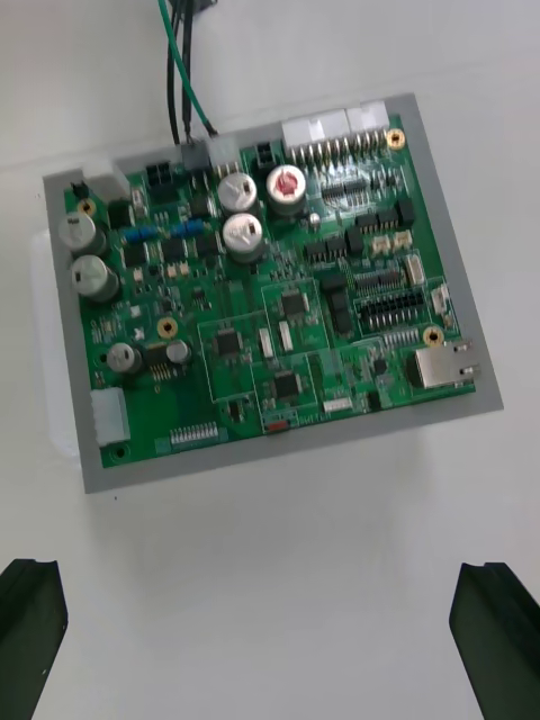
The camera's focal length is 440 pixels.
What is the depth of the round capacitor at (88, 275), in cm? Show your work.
Physical size: about 2.2 cm
Opposite edges: (74, 261), (110, 297)
Size in pixels = sqrt((110 - 74)^2 + (297 - 261)^2) = 51 px
Depth = focal length * physical size / size in pixels = 440 * 2.2 / 51 = 19.0 cm
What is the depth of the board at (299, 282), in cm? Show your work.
Physical size: about 16.9 cm
Opposite edges: (83, 328), (438, 253)
Size in pixels = sqrt((438 - 83)^2 + (328 - 253)^2) = 363 px
Depth = focal length * physical size / size in pixels = 440 * 16.9 / 363 = 20.5 cm
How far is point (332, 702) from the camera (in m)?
0.312
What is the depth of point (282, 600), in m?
0.325
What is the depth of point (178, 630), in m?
0.326
